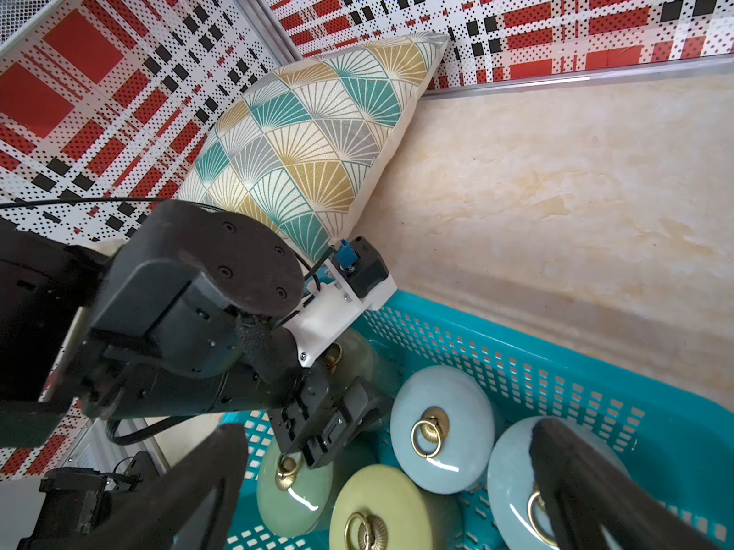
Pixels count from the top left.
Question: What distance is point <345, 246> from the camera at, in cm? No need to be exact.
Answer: 25 cm

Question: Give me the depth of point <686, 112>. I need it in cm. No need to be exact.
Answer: 33 cm

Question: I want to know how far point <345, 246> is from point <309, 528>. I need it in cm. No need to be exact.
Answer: 21 cm

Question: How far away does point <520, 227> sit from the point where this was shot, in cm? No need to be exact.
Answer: 37 cm

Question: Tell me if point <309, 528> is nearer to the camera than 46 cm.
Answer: yes

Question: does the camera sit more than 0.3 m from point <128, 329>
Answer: no

